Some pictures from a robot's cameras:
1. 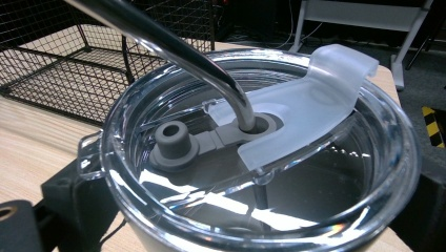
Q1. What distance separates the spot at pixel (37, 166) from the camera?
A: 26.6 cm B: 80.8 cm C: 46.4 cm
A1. A

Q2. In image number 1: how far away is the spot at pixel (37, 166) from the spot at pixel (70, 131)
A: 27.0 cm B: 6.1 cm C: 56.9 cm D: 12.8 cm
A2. B

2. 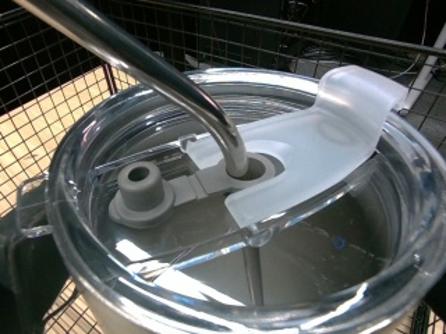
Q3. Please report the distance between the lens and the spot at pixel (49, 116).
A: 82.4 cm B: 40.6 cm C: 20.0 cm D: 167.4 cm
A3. B

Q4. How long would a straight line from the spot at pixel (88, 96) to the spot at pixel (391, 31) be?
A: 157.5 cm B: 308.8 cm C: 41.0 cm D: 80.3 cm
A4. A

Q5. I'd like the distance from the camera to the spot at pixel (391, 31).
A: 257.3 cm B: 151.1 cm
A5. B

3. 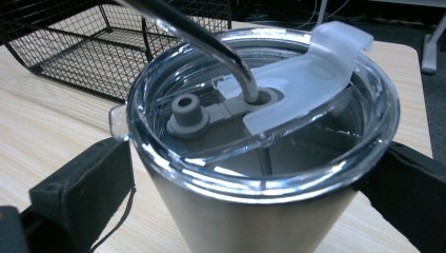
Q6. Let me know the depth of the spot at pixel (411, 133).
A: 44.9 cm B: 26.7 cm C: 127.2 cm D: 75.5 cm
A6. B

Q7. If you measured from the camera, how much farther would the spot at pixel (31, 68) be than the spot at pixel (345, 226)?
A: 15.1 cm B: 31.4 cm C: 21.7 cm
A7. C

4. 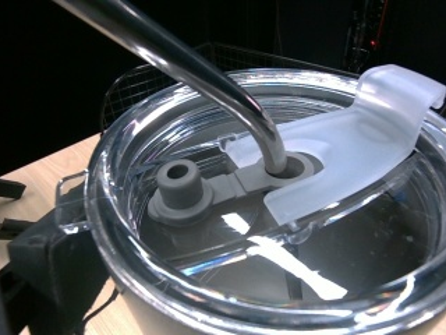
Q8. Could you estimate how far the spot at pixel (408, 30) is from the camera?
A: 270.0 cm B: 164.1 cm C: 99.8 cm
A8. B

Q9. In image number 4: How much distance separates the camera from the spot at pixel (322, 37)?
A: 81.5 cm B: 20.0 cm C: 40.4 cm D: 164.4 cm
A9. D

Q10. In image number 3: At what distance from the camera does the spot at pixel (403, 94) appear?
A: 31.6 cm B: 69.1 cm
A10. A

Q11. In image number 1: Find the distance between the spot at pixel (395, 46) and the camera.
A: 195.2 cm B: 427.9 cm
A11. A

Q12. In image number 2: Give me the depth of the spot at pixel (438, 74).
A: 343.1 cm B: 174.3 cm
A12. B

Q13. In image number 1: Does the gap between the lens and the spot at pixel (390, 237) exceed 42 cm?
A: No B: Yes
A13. A

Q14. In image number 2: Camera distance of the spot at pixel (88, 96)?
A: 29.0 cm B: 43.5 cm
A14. B

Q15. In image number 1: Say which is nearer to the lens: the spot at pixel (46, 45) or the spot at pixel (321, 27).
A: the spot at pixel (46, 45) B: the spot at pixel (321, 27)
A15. A

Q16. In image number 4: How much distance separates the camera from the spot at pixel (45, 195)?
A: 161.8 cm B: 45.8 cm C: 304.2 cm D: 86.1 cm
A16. B

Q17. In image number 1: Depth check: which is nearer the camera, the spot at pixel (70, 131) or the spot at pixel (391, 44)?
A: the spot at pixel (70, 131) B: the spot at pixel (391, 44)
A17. A

